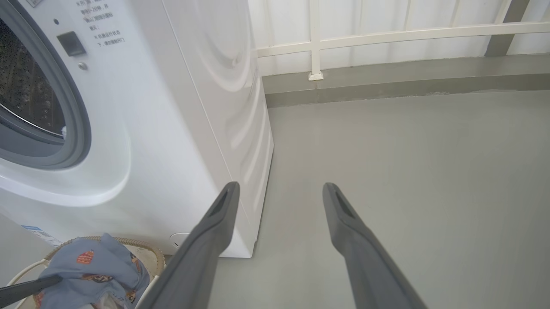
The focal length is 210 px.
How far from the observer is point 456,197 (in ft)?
1.75

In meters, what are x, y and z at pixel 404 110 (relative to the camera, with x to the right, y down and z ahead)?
(0.562, -0.254, 0.885)

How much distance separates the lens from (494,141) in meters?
0.66

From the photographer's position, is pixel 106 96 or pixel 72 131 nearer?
pixel 106 96

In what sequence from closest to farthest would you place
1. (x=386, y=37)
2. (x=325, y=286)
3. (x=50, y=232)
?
(x=325, y=286) → (x=50, y=232) → (x=386, y=37)

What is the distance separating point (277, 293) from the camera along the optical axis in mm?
440

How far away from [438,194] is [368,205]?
186mm

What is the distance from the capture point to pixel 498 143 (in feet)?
2.14

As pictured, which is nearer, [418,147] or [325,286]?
[325,286]

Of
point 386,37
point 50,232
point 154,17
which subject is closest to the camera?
point 154,17

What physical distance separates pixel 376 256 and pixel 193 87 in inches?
10.73

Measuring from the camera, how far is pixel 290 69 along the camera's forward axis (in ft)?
3.80

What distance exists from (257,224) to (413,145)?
0.60 m

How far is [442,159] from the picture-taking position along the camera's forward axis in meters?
0.64

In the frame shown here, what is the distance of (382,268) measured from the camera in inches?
2.50

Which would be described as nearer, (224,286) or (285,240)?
(224,286)

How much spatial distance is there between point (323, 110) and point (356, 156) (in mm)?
375

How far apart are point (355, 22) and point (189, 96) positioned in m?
1.04

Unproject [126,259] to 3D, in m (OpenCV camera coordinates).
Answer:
(-0.253, 0.153, 0.357)

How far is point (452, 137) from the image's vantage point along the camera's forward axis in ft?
2.33

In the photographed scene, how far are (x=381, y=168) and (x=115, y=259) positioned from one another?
0.69 metres

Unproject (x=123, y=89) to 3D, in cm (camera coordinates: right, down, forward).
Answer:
(-16.2, -8.7, 22.5)

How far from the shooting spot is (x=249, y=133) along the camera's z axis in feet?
1.66
